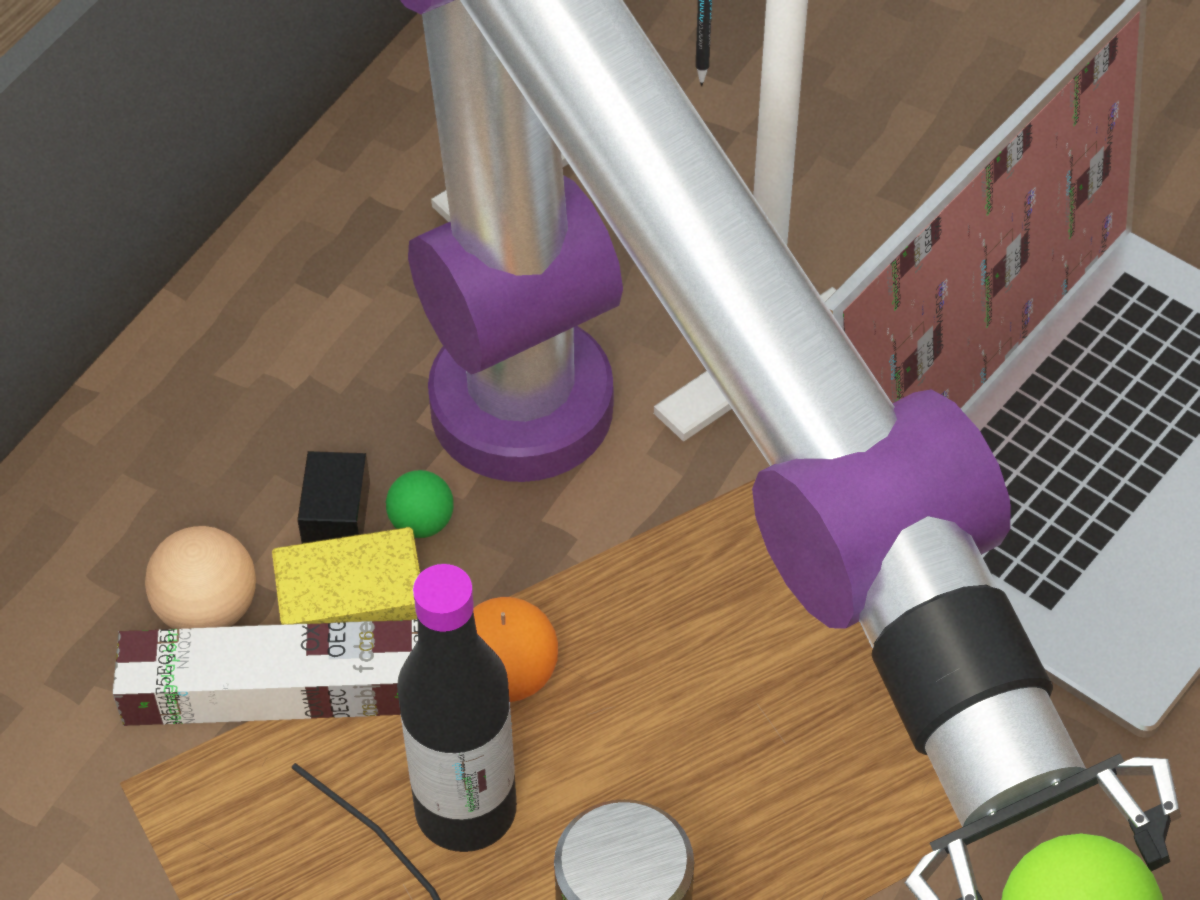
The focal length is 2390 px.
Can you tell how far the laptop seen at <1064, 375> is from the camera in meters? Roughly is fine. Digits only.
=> 1.6
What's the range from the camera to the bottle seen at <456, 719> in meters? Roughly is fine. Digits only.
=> 1.3
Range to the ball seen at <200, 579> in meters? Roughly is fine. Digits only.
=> 1.4
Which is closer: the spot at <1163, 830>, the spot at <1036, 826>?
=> spot at <1163, 830>
